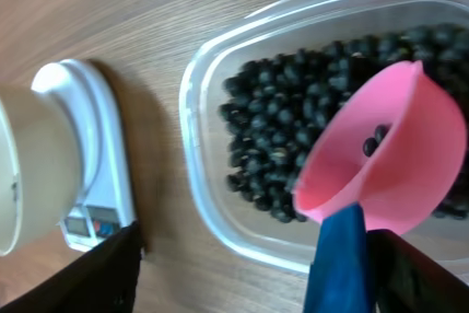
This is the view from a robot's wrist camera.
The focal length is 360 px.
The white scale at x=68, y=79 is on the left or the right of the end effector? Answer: left
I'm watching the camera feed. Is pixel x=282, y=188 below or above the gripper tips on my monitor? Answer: above
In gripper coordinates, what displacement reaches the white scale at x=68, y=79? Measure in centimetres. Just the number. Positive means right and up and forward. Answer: [-19.1, -4.2, 26.2]
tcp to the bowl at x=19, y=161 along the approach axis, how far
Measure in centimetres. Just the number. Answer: 16.8
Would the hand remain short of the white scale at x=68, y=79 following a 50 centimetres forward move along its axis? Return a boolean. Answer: false
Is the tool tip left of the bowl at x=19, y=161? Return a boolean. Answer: false
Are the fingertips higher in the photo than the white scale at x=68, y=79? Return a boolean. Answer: false
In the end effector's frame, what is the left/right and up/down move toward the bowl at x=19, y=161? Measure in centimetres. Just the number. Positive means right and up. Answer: [-19.3, -8.0]
